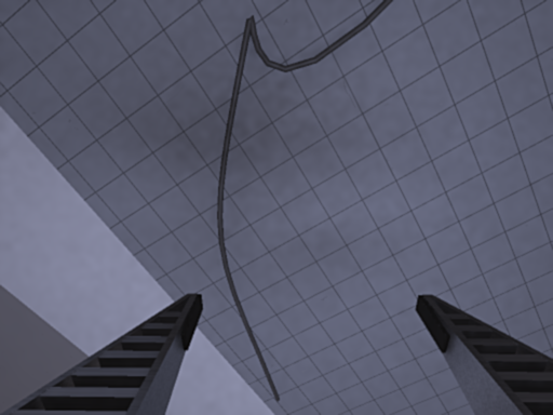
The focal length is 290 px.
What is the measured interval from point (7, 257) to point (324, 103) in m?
0.281

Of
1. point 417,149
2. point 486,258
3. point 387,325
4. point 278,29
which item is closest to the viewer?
point 278,29

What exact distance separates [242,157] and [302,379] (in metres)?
0.222

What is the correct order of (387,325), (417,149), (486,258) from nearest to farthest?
(417,149), (486,258), (387,325)

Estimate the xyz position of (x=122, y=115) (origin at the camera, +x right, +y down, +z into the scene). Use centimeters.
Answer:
(-10.6, -6.4, 20.2)

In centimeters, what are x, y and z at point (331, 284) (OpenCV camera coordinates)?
(4.6, 6.6, 24.8)

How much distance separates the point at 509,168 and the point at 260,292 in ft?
0.701

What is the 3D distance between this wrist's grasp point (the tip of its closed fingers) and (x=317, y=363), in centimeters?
20.1

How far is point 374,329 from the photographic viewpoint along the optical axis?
0.865 feet

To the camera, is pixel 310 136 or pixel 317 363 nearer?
pixel 310 136

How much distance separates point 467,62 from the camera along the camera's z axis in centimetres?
19.1

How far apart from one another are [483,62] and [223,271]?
239mm

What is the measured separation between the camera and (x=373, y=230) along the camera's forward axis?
231 millimetres

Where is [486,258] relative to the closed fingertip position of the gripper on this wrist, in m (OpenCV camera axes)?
(0.160, 0.006, 0.127)

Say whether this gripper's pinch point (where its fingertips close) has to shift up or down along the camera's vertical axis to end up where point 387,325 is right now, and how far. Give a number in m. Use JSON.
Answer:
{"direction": "down", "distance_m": 0.070}

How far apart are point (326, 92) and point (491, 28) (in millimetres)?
109

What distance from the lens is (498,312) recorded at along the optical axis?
258mm

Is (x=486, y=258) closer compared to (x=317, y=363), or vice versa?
(x=486, y=258)

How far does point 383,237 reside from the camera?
23.3cm

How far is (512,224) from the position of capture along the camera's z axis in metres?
0.229

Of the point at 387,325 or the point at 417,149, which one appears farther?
the point at 387,325

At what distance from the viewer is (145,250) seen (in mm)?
237

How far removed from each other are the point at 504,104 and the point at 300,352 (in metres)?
0.256

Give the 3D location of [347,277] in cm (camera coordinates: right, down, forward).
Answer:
(5.9, 5.9, 24.5)

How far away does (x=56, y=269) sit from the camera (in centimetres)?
24.3

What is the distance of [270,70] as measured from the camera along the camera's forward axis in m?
0.193
